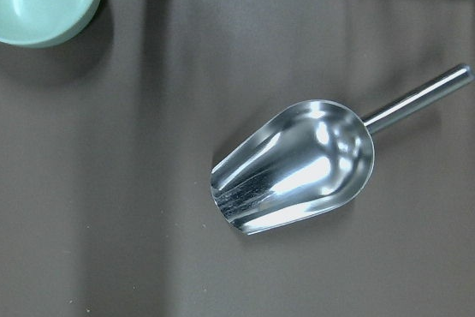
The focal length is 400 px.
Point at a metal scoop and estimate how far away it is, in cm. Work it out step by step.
Location: (306, 162)
Edges: (331, 101), (361, 190)
Span in pixels = √((361 - 331)² + (190 - 101)²) = 94 px
Actual span ≈ 8.0 cm
Depth = focal length · actual span / span in pixels = 400 · 8.0 / 94 = 34.0 cm
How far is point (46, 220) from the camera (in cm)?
39.5
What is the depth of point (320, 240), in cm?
38.2
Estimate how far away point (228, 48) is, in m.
0.38
